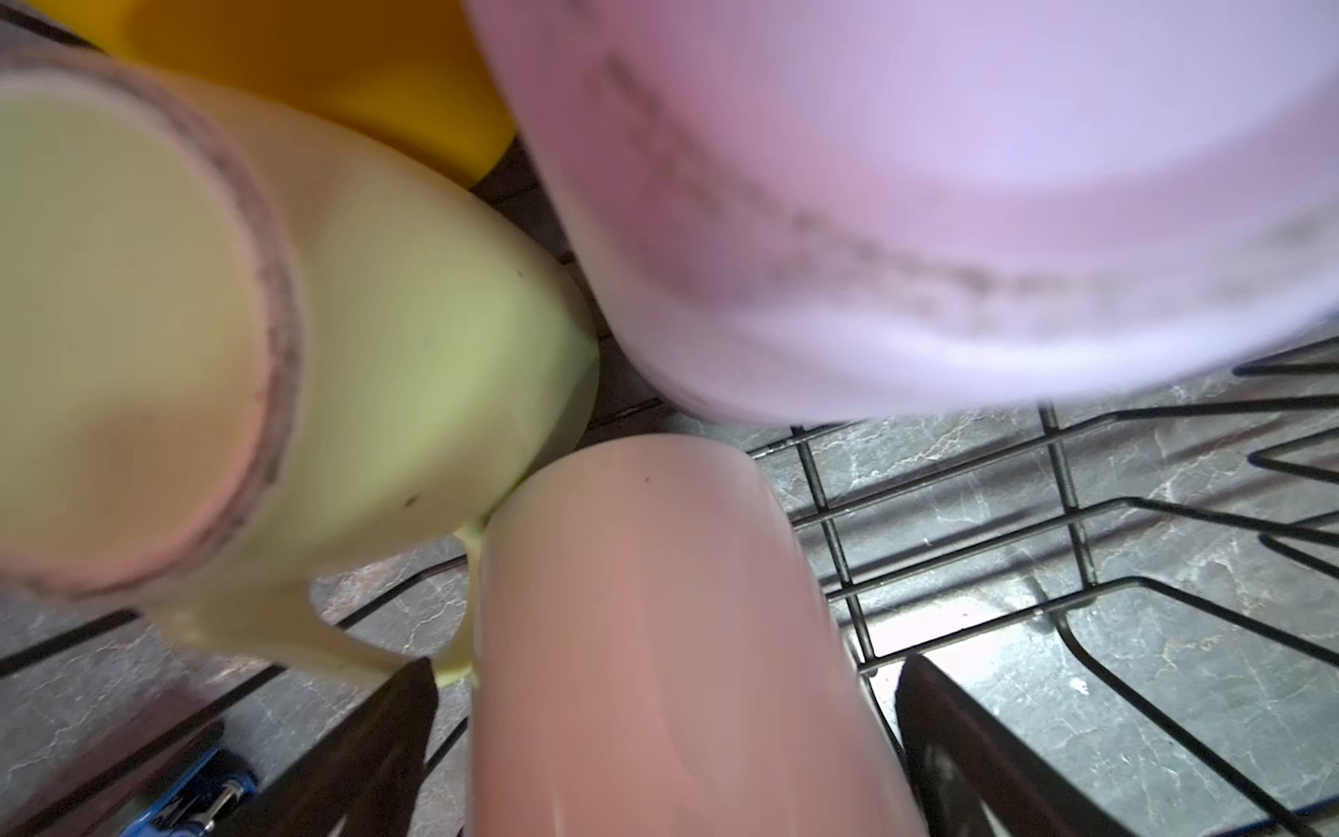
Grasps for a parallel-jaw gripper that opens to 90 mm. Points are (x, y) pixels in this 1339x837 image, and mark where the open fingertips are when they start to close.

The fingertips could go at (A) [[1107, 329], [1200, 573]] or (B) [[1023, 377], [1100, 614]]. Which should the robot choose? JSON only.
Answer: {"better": "B", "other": "misses"}

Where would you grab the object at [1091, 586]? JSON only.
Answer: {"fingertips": [[1024, 384], [1045, 626]]}

